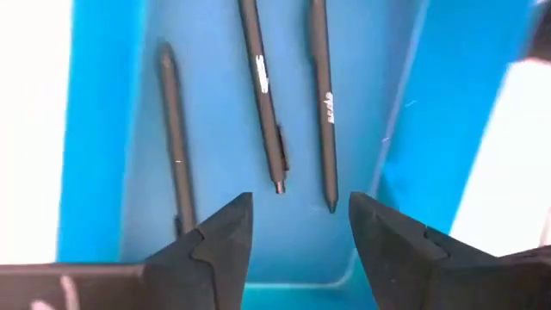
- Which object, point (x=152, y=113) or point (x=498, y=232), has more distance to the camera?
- Point (x=498, y=232).
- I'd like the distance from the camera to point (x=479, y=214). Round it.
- ~25 cm.
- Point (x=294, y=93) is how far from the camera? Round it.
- ~18 cm.
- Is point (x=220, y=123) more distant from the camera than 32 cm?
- No.
